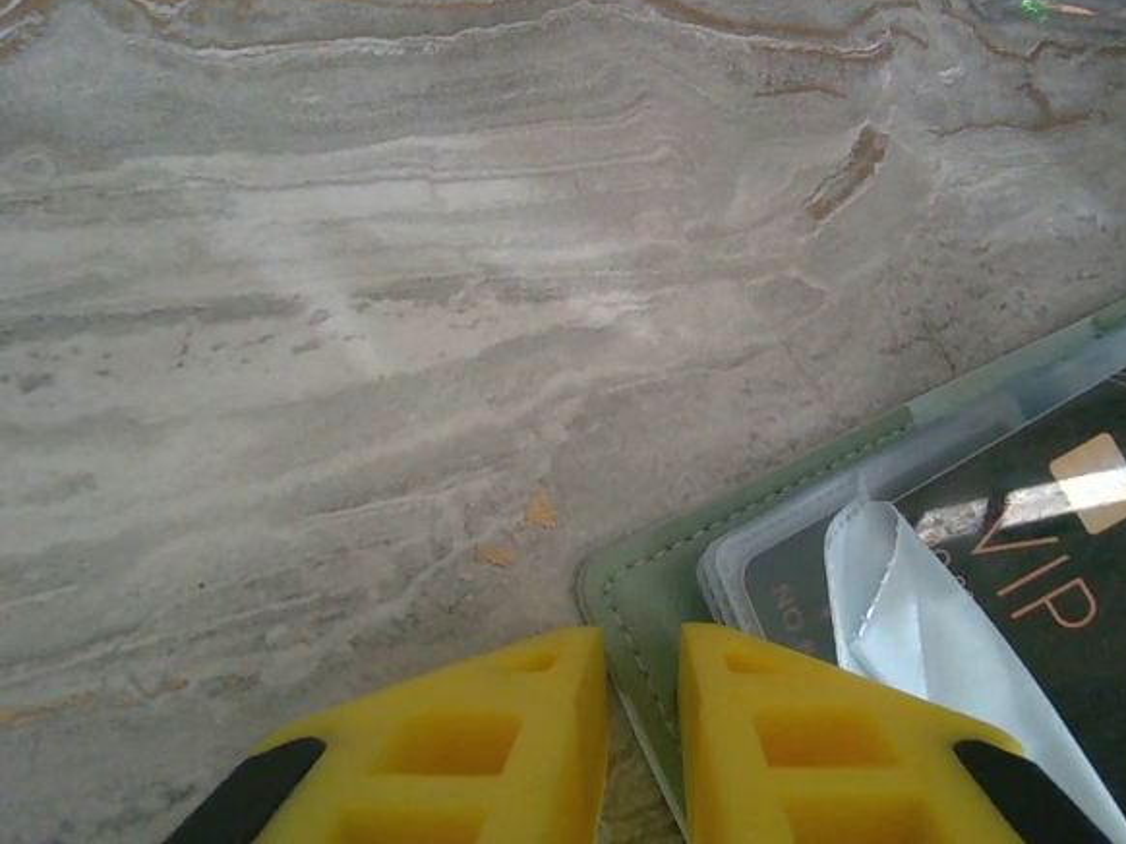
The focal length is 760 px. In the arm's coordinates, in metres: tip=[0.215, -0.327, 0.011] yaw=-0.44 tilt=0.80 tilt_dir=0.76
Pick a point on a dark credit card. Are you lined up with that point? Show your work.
Dark credit card: pixel (1103, 583)
Spot straight below the gripper: (632, 664)
Error right in the image: about 0.063 m
Error up in the image: about 0.010 m
Image right, in the arm's axes = (cos(yaw), sin(yaw)) = (cos(-0.44), sin(-0.44)) = (0.905, -0.426)
Image up, in the arm's axes = (-sin(yaw), cos(yaw)) = (0.426, 0.905)
Move = error right * image right + error up * image up = 0.063 * (0.905, -0.426) + 0.010 * (0.426, 0.905) = (0.061, -0.018) m
New position = tip + move = (0.215, -0.327) + (0.061, -0.018) = (0.276, -0.345) m
Length of the move = sqrt(0.061^2 + (-0.018)^2) = 0.064 m
Lined up (within 0.02 m)? 0.064 >= 0.02, so no
